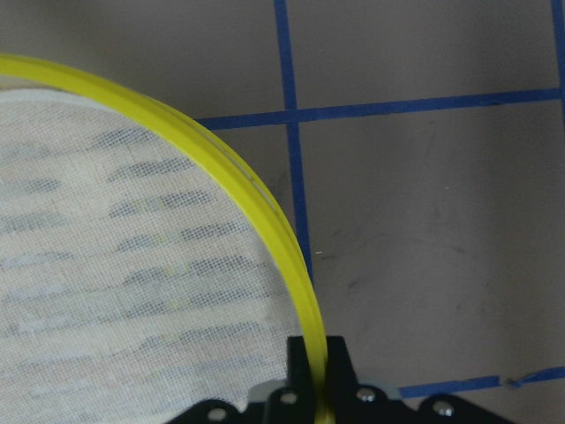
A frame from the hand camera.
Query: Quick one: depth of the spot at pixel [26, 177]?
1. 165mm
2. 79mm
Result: 1
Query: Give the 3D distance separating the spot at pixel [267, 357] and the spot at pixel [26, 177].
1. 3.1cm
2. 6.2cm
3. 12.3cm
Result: 3
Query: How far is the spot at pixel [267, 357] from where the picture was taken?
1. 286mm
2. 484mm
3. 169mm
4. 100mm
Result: 3
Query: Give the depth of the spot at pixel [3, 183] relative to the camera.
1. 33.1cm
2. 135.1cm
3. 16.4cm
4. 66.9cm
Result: 3
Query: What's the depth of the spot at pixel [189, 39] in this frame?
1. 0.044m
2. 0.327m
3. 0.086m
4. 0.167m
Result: 2
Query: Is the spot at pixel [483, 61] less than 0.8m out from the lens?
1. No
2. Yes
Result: 2
